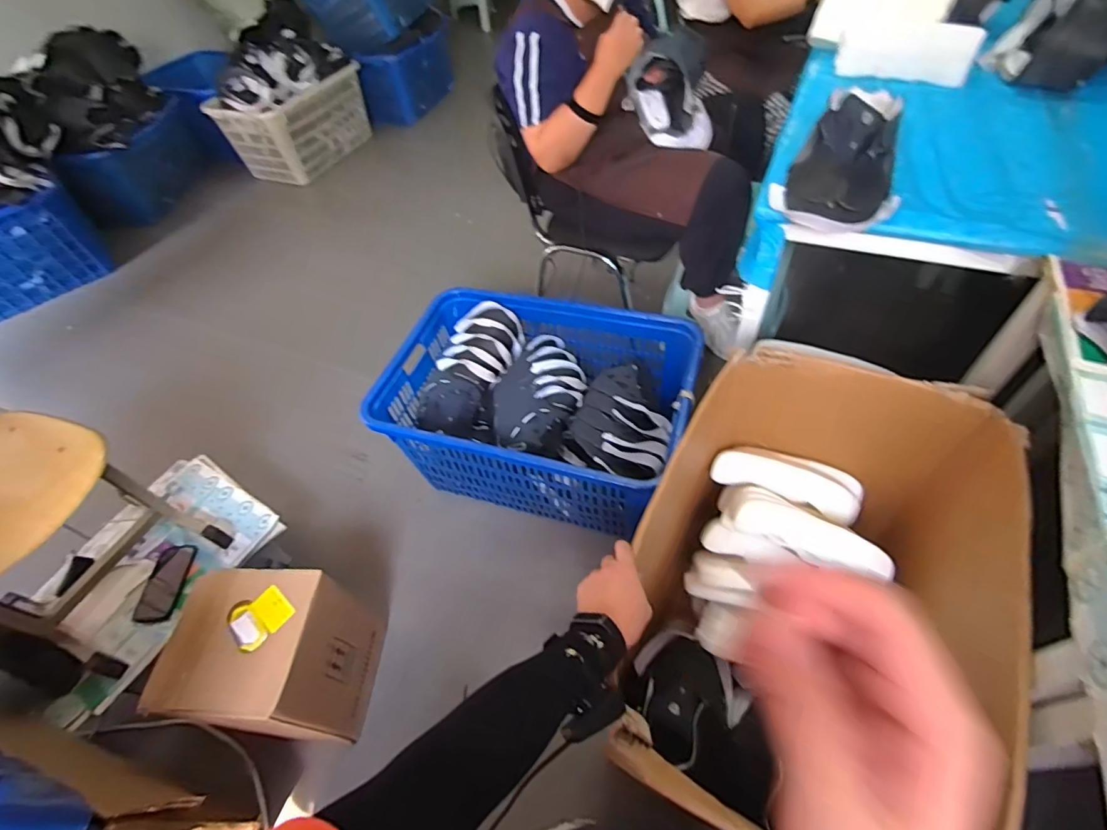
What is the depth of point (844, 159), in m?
0.768
